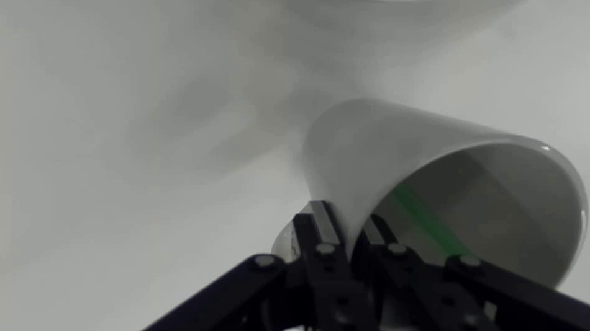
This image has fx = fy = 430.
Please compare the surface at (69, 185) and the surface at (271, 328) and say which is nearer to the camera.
surface at (271, 328)
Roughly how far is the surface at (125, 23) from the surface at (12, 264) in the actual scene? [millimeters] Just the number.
159
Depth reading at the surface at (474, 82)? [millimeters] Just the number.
264
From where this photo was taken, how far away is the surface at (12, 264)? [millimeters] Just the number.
240
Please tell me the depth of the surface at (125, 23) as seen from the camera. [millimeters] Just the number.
215
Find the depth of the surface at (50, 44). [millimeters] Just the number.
211
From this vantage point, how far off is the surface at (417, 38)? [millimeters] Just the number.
249
